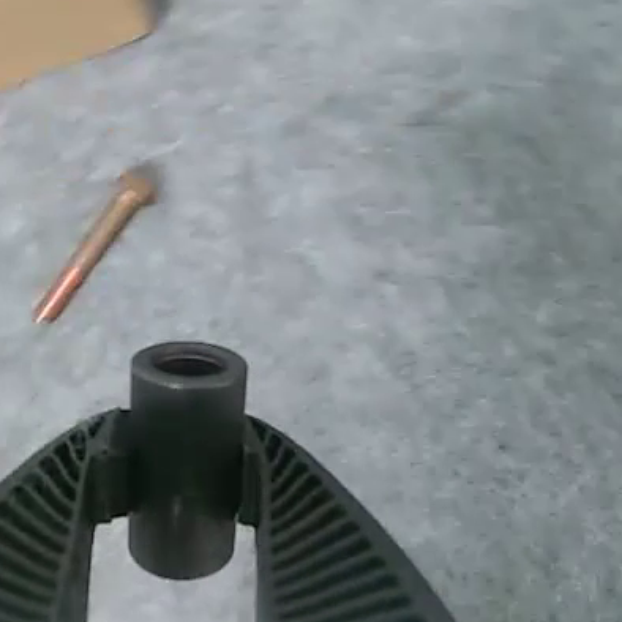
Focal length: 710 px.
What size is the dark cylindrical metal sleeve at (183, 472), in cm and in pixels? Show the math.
True size ≈ 4.2 cm
Edge pixels: (179, 578), (189, 343)
Apparent size = √((189 − 179)² + (578 − 343)²) = 235 px
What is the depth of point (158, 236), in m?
0.306
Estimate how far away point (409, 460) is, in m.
0.281
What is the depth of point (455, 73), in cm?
29.3
